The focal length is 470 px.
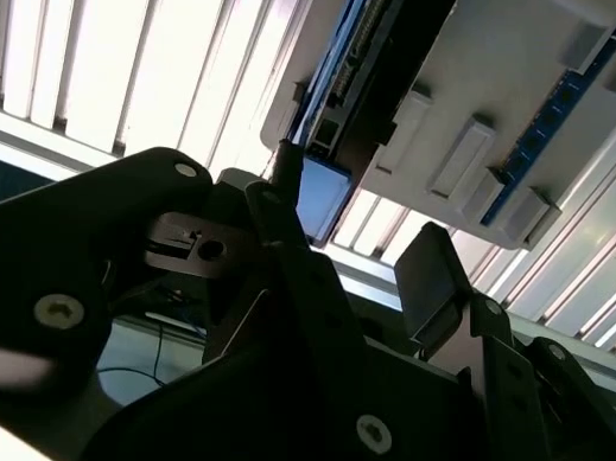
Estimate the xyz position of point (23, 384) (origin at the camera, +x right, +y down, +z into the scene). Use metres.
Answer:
(-0.038, 0.020, 0.063)

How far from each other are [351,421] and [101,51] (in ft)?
0.975

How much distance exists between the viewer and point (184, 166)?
11.0 centimetres

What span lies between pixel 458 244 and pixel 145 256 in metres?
0.290

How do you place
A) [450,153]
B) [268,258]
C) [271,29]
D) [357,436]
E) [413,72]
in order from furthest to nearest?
[450,153]
[271,29]
[413,72]
[268,258]
[357,436]

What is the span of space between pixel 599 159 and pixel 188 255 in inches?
12.23

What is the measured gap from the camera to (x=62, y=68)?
0.982ft

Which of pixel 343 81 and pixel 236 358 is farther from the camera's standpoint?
pixel 343 81

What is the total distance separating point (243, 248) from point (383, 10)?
8.2 centimetres

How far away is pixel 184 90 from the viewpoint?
30.3 cm

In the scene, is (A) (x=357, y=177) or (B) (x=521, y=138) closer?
(A) (x=357, y=177)

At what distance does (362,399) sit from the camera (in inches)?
2.73

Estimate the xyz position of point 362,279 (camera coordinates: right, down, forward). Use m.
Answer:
(0.043, 0.039, 0.372)

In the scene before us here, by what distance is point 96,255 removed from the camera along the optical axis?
82 millimetres

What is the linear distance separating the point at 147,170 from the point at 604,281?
377mm

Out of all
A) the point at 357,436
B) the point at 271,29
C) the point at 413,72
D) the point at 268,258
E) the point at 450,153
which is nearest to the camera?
the point at 357,436

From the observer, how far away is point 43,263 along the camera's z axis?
0.072m

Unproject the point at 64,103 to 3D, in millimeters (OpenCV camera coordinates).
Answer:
(-159, -83, 312)

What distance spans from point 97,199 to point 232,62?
0.226 meters

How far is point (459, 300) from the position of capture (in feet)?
0.415

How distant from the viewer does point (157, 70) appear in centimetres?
29.7

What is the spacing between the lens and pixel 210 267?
0.346 feet

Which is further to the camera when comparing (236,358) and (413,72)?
(413,72)
